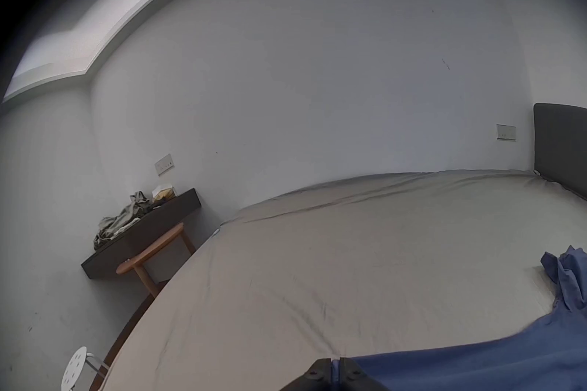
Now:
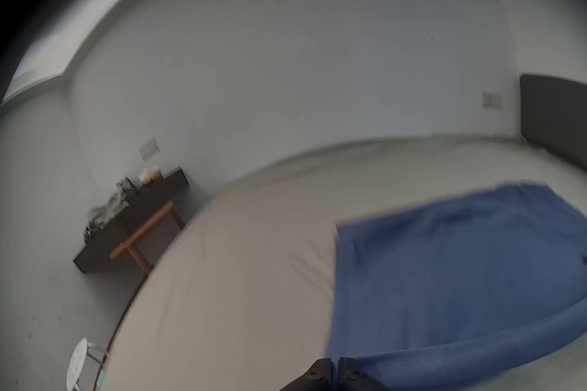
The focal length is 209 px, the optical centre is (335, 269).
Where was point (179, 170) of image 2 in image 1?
[192, 190]
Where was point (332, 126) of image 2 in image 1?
[347, 158]
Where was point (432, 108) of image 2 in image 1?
[448, 142]
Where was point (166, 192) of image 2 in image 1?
[177, 212]
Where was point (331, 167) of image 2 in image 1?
[345, 203]
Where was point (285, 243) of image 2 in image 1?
[292, 292]
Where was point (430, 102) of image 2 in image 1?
[446, 135]
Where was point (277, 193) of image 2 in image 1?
[287, 229]
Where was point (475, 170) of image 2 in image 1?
[493, 212]
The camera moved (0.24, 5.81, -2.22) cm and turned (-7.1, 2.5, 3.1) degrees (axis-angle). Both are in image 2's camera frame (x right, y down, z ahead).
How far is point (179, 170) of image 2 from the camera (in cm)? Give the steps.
Same point in image 1: (192, 190)
Lens distortion: too large to triangulate
Depth by eye ≈ 100.8 cm
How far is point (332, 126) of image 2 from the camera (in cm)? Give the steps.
Same point in image 1: (347, 158)
Lens distortion: too large to triangulate
Depth by eye ≈ 96.7 cm
